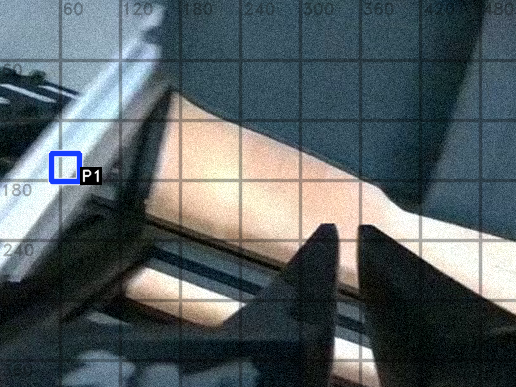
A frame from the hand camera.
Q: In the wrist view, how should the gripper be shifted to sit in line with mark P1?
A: About 10.5 centimeters left and 0.0 centimeters up.
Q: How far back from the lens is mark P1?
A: Roughly 15.9 centimeters.
